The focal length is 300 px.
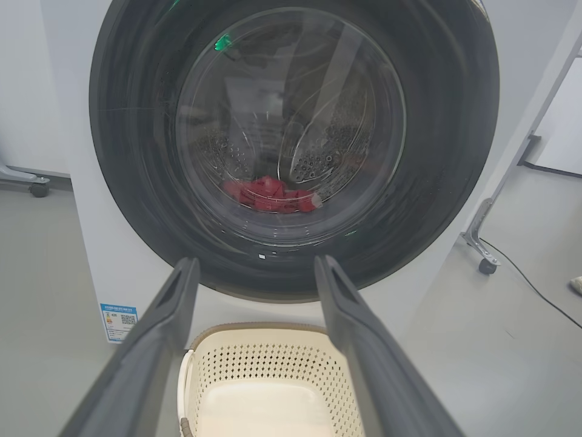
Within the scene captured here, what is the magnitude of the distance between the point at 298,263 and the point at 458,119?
26.1 centimetres

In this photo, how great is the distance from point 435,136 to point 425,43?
10.0 centimetres

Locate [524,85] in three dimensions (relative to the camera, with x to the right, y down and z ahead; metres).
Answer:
(0.276, -0.158, 0.380)

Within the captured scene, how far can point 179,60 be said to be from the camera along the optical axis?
0.335 m

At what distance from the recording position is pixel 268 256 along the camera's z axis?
0.434m

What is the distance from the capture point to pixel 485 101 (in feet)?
1.070

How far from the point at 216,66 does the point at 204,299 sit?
13.86 inches

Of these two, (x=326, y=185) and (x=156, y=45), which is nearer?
(x=156, y=45)

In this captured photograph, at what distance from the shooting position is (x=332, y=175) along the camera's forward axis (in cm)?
45.3

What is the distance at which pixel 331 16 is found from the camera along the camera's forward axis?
0.341 metres

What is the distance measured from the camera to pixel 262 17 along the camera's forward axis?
34.3cm

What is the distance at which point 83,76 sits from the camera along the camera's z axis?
31.1cm

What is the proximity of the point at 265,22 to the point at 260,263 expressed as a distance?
308 millimetres

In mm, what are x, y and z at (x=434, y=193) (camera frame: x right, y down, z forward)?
(174, -29, 382)

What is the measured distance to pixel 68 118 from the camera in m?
0.332
